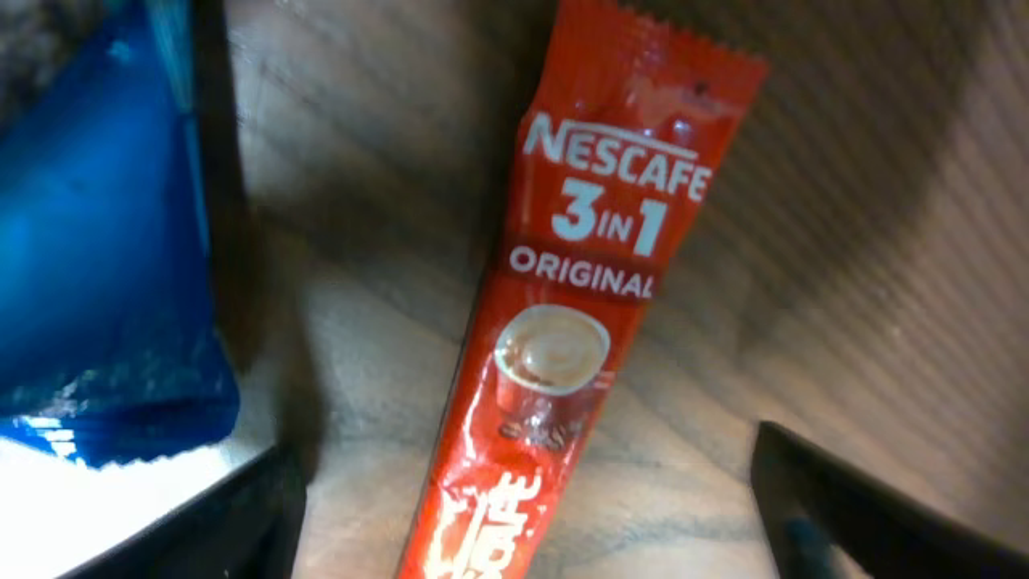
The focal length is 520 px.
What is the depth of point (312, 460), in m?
0.098
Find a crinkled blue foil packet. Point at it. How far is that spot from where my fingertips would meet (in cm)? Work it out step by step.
Where the fingertips would meet: at (508, 479), depth ≈ 9.5 cm
Crinkled blue foil packet: at (119, 394), depth ≈ 6.5 cm
Forward = object depth - fingertip depth = 6.5 - 9.5 = -3.0 cm
Right of the fingertips ≈ -4.9 cm
Down from the fingertips ≈ -2.1 cm
Total distance = √(forward² + right² + down²) = √((-3.0)² + (-4.9)² + (-2.1)²) = 6.1 cm
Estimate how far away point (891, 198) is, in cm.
10.1
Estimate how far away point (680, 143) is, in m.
0.076
